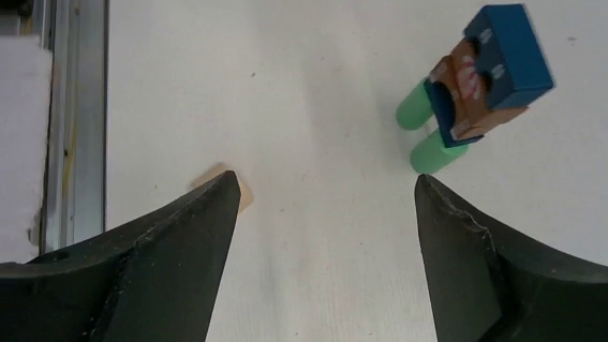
### Does the top blue block at (510, 61) come after or before the image centre in a left-to-right scan?
after

### In a camera coordinate system whose z axis points into the scene, would the green cylinder at (413, 112) sit at a lower z than the top blue block at (510, 61)?
no

### After turning the image a quarter turn clockwise, would the green cylinder at (413, 112) sit below or above the top blue block at (510, 61)?
above

### Imagine walking toward the camera from a point far beyond both objects along its line of sight. Which would you reach second, the green cylinder at (413, 112) or the top blue block at (510, 61)?
the top blue block

